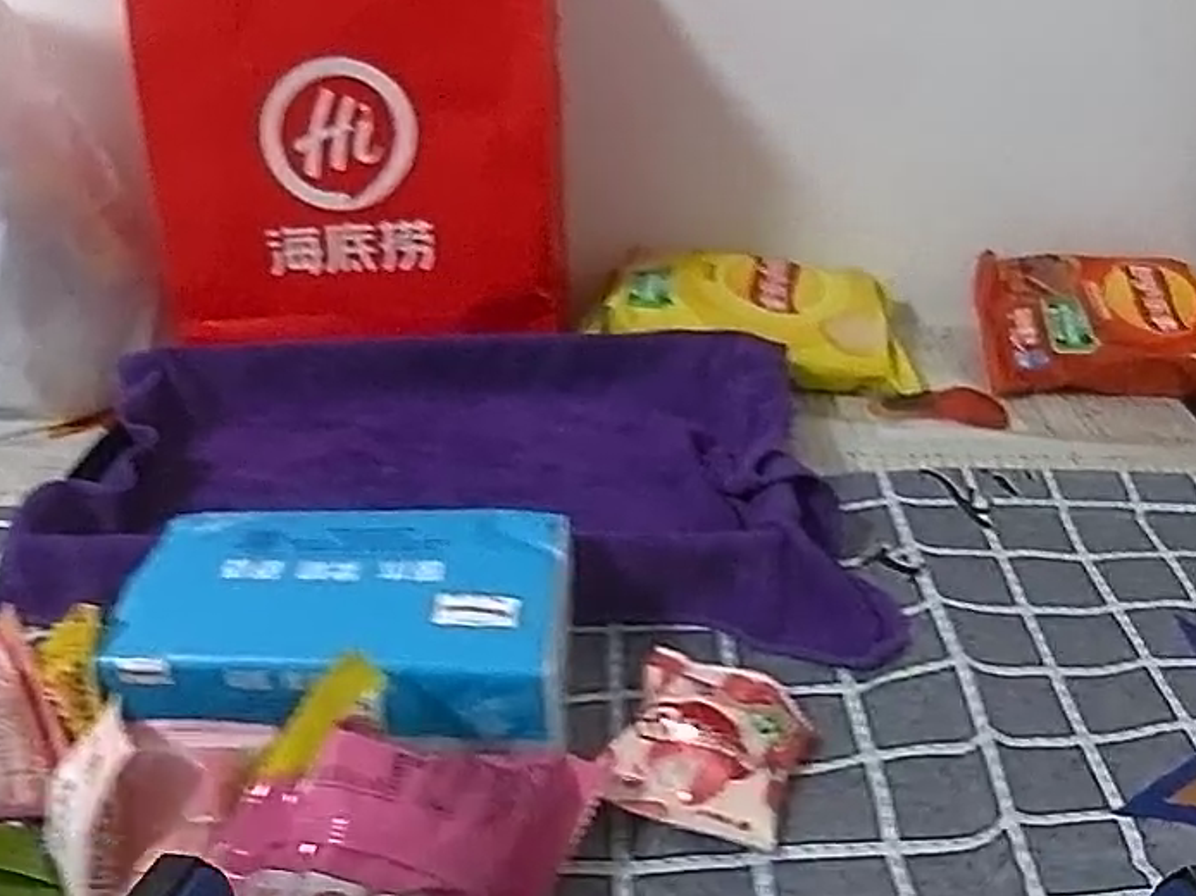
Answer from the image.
If the strawberry packet @ (707, 741) tows the big pink packet @ (397, 855) behind it, which way is the pair heading in the image, right or left? Return JSON.
Answer:
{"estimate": "right"}
After rotating the picture a whole turn, is the strawberry packet @ (707, 741) on the right or left of the big pink packet @ (397, 855)? Return JSON.
Answer:
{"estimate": "right"}
